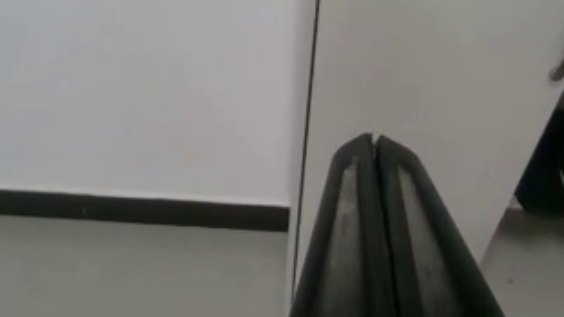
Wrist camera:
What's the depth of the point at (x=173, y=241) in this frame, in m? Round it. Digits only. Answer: 1.24
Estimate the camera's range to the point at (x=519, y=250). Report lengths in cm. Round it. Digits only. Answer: 108
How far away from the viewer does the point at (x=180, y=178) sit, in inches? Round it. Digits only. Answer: 47
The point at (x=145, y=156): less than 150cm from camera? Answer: yes
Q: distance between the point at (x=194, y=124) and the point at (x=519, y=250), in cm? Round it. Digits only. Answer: 65
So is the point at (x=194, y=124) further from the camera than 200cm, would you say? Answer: no
